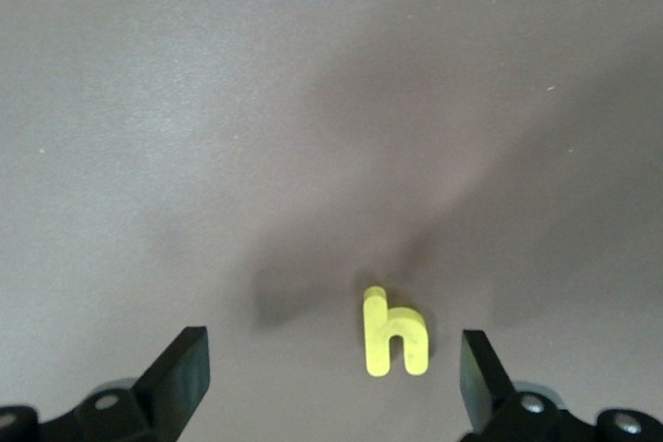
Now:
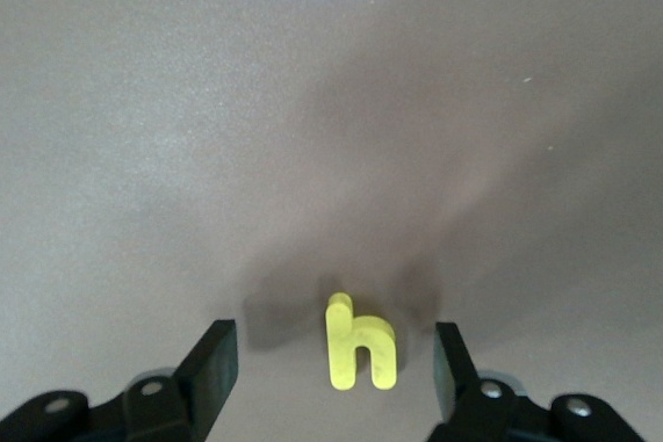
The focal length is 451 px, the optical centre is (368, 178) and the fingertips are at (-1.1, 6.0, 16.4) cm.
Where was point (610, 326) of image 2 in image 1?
[627, 303]
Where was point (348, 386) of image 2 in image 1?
[383, 373]
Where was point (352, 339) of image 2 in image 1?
[387, 329]
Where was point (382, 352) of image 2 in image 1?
[415, 340]
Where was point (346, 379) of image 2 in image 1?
[381, 367]
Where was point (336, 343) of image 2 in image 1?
[372, 333]
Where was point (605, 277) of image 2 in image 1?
[620, 258]
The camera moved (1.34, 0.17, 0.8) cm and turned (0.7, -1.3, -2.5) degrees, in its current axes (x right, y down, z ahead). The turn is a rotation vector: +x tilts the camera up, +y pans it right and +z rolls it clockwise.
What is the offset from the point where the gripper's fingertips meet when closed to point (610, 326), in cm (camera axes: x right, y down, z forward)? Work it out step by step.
Same point in image 1: (627, 303)
Lens distortion: small
Corrected for the turn = (627, 303) rotated by (-0.7, 1.3, 2.5) degrees = (636, 322)
Shift in x = 636 − 610 = 26 px
Pixels from centre = 636 − 368 = 268 px
Depth = (focal length × move right − pixels from centre × move ahead) ÷ shift = (451 × 1.34 − 268 × 0.8) ÷ 26 = (604.34 − 214.4) ÷ 26 = 389.94 ÷ 26 = 15.0 cm
Right of the camera = (x − centre x) × depth ÷ focal length = (610 − 368) × 15.0 ÷ 451 = 8.0 cm
Down from the camera = (y − centre y) × depth ÷ focal length = (326 − 178) × 15.0 ÷ 451 = 4.9 cm
From the fingertips = (right, down, depth) − fingertips = (8.0, 4.9, 15.0) − (-1.1, 6.0, 16.4) = (9.1, -1.1, -1.4) cm
Between the fingers? no
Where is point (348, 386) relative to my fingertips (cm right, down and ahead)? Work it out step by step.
Same point in image 1: (383, 373)
Lens distortion: small
Corrected for the turn = (383, 373) rotated by (-0.7, 1.3, 2.5) degrees = (385, 380)
Shift in x = 385 − 348 = 37 px
Pixels from centre = 385 − 368 = 17 px
Depth = (focal length × move right − pixels from centre × move ahead) ÷ shift = (451 × 1.34 − 17 × 0.8) ÷ 37 = (604.34 − 13.6) ÷ 37 = 590.74 ÷ 37 = 16.0 cm
Right of the camera = (x − centre x) × depth ÷ focal length = (348 − 368) × 16.0 ÷ 451 = -0.7 cm
Down from the camera = (y − centre y) × depth ÷ focal length = (386 − 178) × 16.0 ÷ 451 = 7.4 cm
From the fingertips = (right, down, depth) − fingertips = (-0.7, 7.4, 16.0) − (-1.1, 6.0, 16.4) = (0.4, 1.4, -0.4) cm
Between the fingers? maybe
